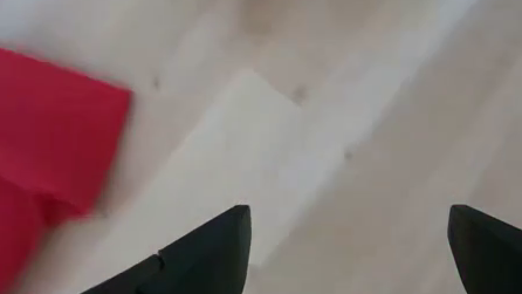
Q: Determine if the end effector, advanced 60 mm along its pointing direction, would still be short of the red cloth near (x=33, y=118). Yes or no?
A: Yes
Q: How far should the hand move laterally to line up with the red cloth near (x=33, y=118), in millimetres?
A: 174 mm to the left
